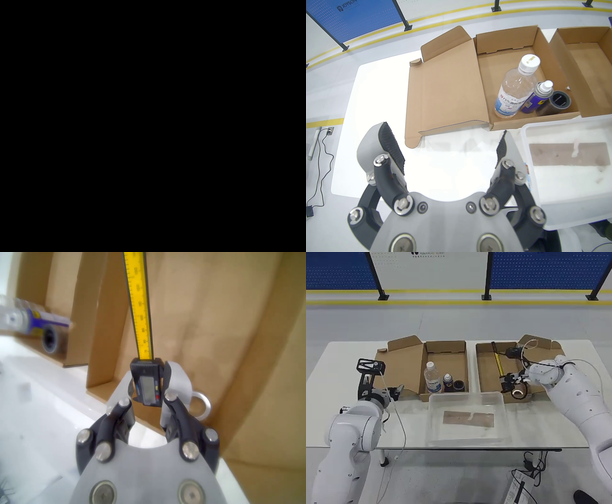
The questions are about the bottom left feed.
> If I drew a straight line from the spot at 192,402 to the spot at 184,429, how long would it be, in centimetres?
13.7 cm
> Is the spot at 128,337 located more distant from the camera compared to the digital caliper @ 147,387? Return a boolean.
true
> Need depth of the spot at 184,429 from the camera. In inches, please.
2.6 in
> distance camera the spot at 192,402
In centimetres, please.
19.2 cm
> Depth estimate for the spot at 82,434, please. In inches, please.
2.7 in
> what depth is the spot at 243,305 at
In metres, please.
0.144 m
